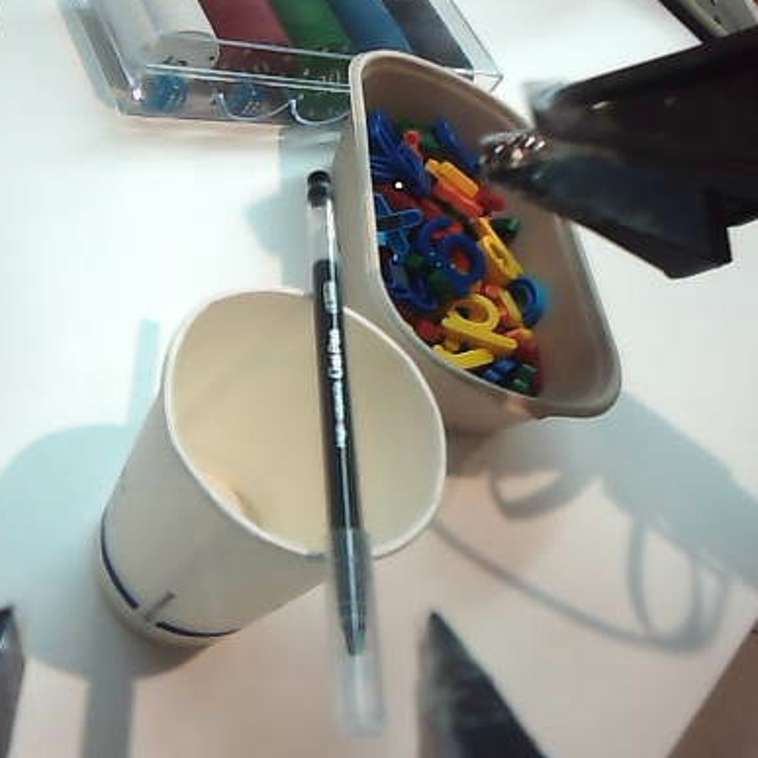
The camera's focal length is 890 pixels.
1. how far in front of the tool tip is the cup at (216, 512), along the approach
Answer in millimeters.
About 72 mm.
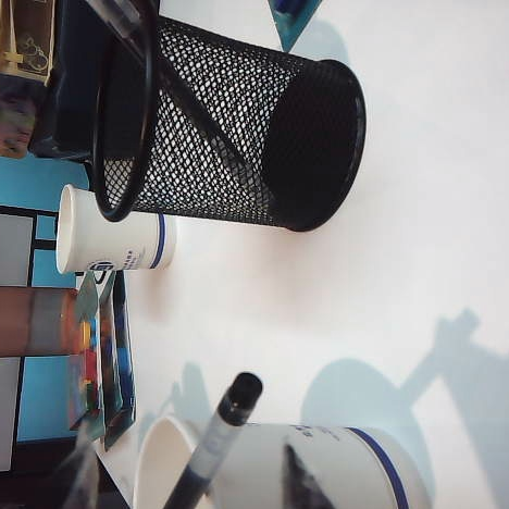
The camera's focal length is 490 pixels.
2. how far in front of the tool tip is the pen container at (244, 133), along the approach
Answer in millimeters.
About 136 mm.
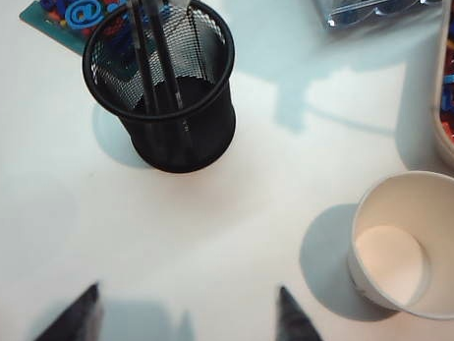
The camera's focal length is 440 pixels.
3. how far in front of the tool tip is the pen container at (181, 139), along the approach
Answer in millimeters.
About 200 mm.
